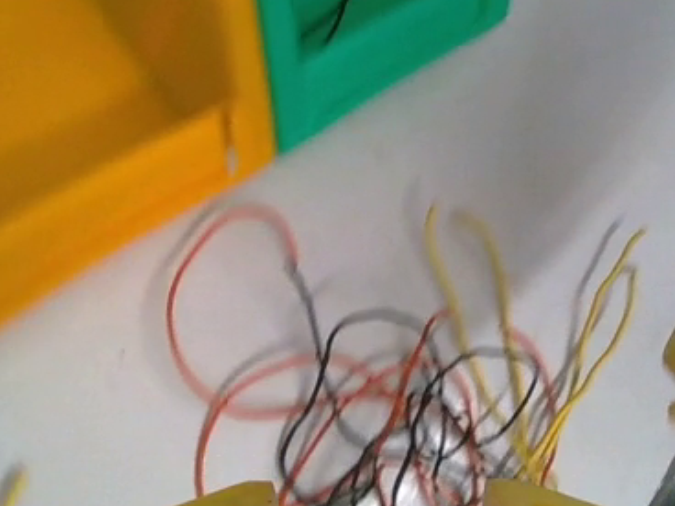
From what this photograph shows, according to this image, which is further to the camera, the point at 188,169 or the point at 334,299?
the point at 334,299

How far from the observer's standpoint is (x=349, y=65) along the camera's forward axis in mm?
240

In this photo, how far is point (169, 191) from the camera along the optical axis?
0.708ft

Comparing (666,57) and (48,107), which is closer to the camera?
(48,107)

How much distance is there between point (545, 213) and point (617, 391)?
0.278 ft

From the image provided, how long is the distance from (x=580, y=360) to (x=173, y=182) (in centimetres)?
18.7

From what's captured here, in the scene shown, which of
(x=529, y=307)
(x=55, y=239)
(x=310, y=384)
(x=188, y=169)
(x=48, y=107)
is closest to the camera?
(x=55, y=239)

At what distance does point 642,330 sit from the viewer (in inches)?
12.85

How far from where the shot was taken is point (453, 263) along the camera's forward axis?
293mm

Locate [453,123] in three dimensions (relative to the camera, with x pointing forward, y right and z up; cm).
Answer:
(30.6, 5.0, 5.5)

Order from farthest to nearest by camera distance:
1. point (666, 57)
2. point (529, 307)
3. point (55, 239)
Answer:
point (666, 57) → point (529, 307) → point (55, 239)

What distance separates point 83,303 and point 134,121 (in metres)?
0.063

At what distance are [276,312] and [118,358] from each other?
5.6cm

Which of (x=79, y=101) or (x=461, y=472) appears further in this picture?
(x=461, y=472)

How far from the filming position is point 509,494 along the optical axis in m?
0.083

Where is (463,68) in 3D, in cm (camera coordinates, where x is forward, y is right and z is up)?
(31.3, 5.5, 8.1)

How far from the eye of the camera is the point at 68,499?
224mm

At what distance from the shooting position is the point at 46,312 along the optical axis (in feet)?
0.758

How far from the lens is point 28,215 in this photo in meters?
0.189

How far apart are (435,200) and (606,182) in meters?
0.095

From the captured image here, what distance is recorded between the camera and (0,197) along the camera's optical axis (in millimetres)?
228

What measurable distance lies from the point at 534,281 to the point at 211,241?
140 millimetres

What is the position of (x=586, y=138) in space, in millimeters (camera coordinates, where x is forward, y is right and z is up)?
(334, 117, 54)
